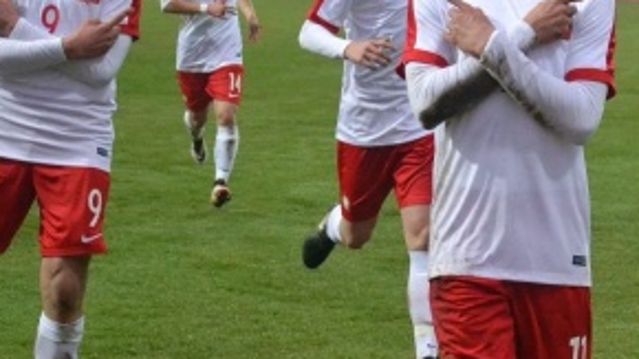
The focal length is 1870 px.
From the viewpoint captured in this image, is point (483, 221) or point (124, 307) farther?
point (124, 307)

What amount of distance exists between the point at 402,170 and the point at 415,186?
16 centimetres

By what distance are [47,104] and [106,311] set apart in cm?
297

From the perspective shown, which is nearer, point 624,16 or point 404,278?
point 404,278

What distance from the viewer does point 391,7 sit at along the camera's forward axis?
30.9 feet

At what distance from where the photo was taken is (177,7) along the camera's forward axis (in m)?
15.1

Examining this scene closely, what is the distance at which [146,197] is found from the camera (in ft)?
48.3

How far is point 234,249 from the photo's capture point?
40.1 ft

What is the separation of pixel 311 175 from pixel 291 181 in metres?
0.53

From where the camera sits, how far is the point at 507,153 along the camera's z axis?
211 inches

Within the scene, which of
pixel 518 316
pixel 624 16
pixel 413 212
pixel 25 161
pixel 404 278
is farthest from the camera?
pixel 624 16

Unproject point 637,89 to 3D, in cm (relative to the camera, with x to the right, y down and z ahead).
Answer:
(462, -131, 2719)

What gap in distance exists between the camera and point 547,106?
203 inches

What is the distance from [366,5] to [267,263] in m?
2.78

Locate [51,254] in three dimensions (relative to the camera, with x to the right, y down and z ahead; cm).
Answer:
(-100, 28, 699)

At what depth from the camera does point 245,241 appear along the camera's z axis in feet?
41.4

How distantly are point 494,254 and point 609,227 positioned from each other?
847 cm

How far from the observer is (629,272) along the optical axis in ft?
38.5

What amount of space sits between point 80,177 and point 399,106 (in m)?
2.42

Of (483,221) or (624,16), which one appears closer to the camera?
(483,221)

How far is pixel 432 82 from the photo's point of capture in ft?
17.4

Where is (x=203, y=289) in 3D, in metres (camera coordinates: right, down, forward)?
(-0.66, 0.63, 10.72)

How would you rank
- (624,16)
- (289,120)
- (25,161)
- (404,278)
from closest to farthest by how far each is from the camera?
(25,161) → (404,278) → (289,120) → (624,16)
